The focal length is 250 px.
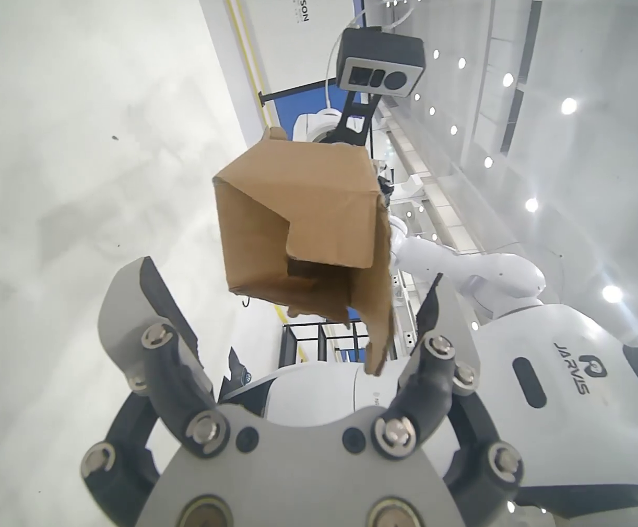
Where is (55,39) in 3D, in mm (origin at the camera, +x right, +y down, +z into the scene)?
(-211, -180, 162)

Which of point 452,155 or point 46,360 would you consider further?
point 452,155

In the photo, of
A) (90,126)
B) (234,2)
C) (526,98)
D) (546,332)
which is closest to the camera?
(90,126)

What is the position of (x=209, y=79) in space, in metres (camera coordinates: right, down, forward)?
(-0.194, -0.325, 0.418)

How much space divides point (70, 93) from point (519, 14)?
6.039 metres

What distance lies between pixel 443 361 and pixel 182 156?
1.263ft

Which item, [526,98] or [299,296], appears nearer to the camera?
[299,296]

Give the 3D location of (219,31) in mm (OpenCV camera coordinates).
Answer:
(-824, -1931, 1921)

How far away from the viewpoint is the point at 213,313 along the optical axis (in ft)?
1.240

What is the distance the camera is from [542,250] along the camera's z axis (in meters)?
4.201

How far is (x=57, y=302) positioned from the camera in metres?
0.161

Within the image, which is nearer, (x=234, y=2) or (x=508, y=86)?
(x=234, y=2)

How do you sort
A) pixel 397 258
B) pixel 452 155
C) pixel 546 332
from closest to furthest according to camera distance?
pixel 546 332 → pixel 397 258 → pixel 452 155

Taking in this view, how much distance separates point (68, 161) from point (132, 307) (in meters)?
0.197

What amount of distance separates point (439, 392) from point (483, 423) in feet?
0.055

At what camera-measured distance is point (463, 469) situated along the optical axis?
0.065 metres

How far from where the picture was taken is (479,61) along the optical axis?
4.576 meters

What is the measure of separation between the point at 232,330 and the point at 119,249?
0.845 feet

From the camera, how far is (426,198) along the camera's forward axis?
6364 millimetres

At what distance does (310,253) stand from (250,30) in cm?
309.0

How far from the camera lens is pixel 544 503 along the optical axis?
30.7 cm

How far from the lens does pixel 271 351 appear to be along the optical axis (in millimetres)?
2211

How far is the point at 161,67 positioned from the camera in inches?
11.59
